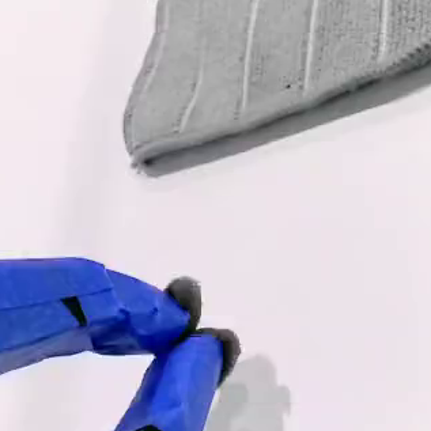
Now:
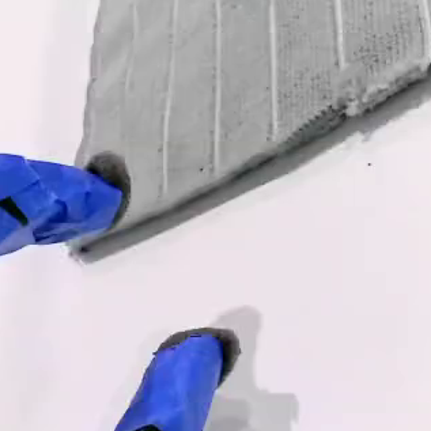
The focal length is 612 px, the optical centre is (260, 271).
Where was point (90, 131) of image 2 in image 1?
[162, 29]
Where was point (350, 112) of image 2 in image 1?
out of view
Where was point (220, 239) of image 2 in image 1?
[303, 170]
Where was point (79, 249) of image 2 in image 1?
[143, 161]
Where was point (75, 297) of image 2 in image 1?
[133, 212]
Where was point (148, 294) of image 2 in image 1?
[215, 220]
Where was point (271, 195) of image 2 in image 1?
[369, 124]
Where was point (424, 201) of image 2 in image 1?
out of view
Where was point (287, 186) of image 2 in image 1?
[390, 117]
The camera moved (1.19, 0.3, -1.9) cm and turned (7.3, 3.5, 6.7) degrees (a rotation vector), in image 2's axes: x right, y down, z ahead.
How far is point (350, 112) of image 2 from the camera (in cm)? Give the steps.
In image 1: out of view, so can't triangulate
Depth ~ 16.7 cm
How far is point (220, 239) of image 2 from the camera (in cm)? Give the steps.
In image 1: (303, 170)
Lens distortion: small
Without the rotation = (303, 170) rotated by (-7.3, -3.5, -6.7) degrees = (258, 247)
Parallax in x = 258 - 220 = 38 px
Pixels from centre = 258 - 260 = -2 px
Depth = (focal length * move right - pixels from centre * move ahead) / parallax = (612 * 1.19 - (-2) * (-1.9)) / 38 = (728.28 - 3.8) / 38 = 724.48 / 38 = 19.1 cm
